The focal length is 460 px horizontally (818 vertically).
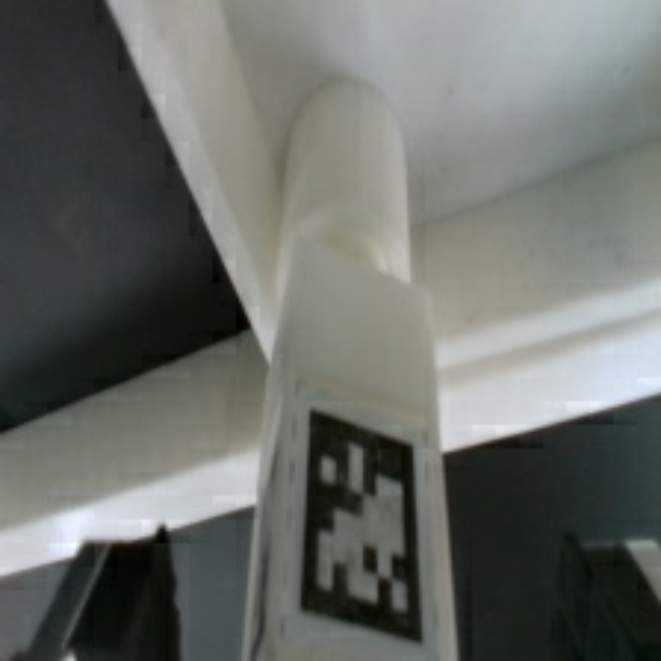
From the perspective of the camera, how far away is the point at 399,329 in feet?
0.309

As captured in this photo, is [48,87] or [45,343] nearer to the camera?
[48,87]

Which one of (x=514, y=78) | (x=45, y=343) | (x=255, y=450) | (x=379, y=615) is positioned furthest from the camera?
(x=45, y=343)

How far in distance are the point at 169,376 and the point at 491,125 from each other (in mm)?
128

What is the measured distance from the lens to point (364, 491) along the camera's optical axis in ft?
0.260

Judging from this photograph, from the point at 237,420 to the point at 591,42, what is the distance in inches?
4.80

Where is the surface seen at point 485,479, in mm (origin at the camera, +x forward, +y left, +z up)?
(219, -70, -41)

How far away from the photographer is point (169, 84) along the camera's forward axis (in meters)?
0.089

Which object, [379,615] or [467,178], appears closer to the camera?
[379,615]

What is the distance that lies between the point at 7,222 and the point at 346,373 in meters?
0.131

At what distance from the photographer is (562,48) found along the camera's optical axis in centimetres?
11.4

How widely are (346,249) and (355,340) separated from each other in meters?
0.018

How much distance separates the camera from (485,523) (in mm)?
240

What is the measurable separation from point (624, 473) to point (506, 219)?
12.6cm

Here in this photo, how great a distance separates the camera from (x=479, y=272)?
13.0 cm

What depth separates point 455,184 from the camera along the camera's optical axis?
134 mm

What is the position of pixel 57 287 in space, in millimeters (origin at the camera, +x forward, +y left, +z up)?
(168, 99, 8)

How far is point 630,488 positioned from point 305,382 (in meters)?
0.199

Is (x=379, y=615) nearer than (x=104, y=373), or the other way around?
(x=379, y=615)

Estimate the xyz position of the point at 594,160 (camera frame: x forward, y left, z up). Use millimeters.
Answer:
(129, -71, 25)

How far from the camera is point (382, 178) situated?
108 millimetres

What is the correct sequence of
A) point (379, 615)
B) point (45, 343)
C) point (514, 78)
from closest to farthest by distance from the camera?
point (379, 615)
point (514, 78)
point (45, 343)

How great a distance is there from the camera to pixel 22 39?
0.399 ft
